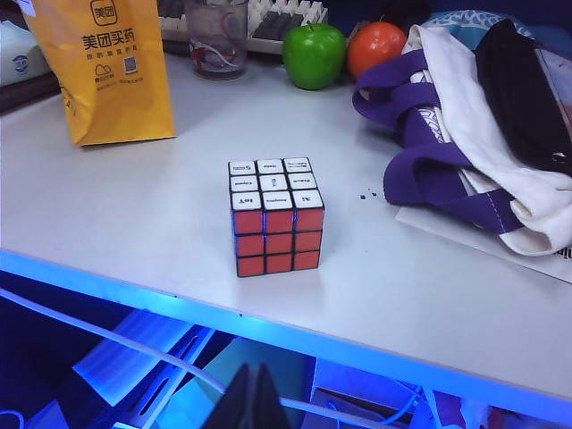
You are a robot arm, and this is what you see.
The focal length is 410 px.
<question>If I'm looking through this camera, how far away is pixel (12, 127)?</question>
<answer>0.416 m.</answer>
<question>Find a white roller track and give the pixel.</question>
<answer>White roller track not found.</answer>
